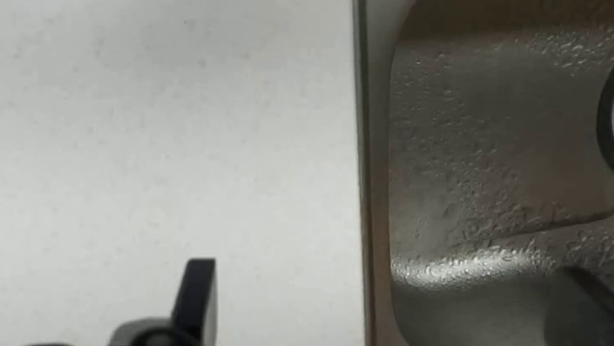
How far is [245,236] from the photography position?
0.42 metres

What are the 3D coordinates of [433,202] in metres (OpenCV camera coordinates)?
(0.132, 0.032, 0.658)

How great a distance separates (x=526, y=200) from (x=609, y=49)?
0.17 metres

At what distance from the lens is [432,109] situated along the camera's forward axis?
63.3 cm

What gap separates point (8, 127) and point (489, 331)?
18.34 inches

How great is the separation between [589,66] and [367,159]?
14.02 inches

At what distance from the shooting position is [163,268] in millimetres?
417

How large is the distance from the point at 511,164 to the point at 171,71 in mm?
419

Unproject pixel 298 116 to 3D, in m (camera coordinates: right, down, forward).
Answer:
(-0.006, -0.036, 0.405)

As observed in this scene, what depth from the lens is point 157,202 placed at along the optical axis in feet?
1.32

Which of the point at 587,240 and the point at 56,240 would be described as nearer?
the point at 56,240

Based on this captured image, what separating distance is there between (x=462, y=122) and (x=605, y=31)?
0.549 ft

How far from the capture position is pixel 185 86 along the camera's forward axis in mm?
386

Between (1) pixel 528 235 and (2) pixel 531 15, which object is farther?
(1) pixel 528 235

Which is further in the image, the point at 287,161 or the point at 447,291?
the point at 447,291

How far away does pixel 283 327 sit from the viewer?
44.8cm

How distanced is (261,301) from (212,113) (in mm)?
140

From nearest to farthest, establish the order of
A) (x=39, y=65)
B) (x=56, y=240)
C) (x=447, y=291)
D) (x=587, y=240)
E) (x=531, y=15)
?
(x=39, y=65)
(x=56, y=240)
(x=531, y=15)
(x=447, y=291)
(x=587, y=240)

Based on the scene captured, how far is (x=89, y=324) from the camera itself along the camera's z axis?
0.42 meters

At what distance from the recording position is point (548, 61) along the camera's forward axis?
0.65 m

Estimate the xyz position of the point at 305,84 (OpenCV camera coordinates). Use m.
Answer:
(-0.001, -0.056, 0.401)

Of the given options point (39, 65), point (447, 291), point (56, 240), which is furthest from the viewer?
point (447, 291)

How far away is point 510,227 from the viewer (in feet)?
2.26
